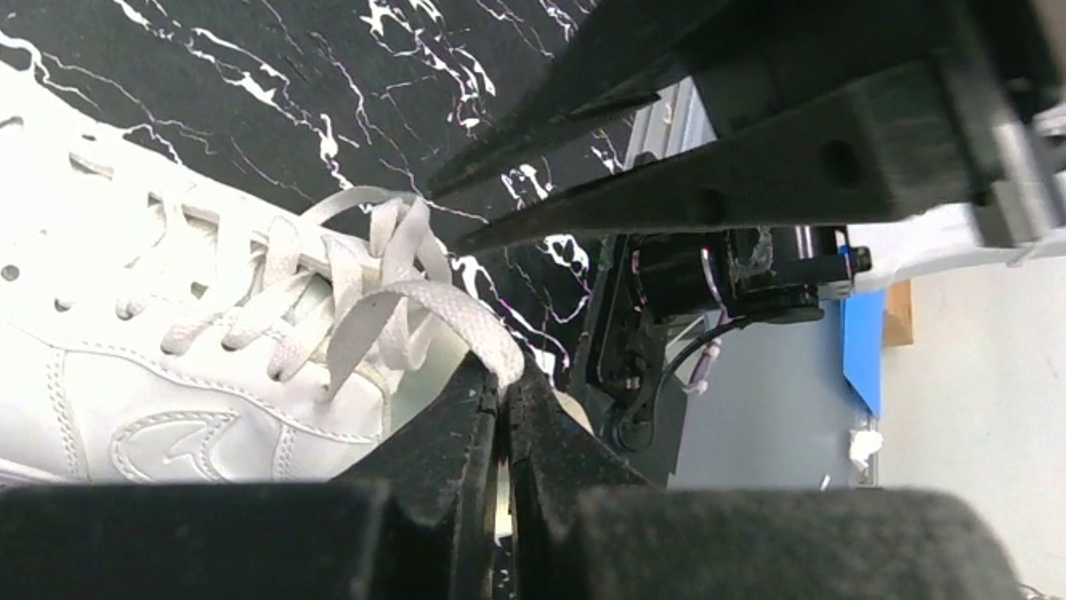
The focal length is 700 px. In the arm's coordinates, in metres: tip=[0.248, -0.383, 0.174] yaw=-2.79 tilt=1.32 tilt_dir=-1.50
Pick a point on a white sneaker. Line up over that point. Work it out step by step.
White sneaker: pixel (116, 328)
Spot straight below the gripper: (362, 381)
Error right in the picture ≈ -0.052 m
Error up in the picture ≈ 0.010 m
Picture right, in the arm's axes = (cos(yaw), sin(yaw)) = (cos(-2.79), sin(-2.79)) = (-0.939, -0.344)
Picture up, in the arm's axes = (-sin(yaw), cos(yaw)) = (0.344, -0.939)
Move = error right × picture right + error up × picture up = -0.052 × (-0.939, -0.344) + 0.010 × (0.344, -0.939) = (0.052, 0.008) m
New position = tip + move = (0.248, -0.383) + (0.052, 0.008) = (0.300, -0.375) m
Distance to move = √(0.052² + 0.008²) = 0.053 m
Lined up already (within 0.02 m)? 0.053 ≥ 0.02, so no
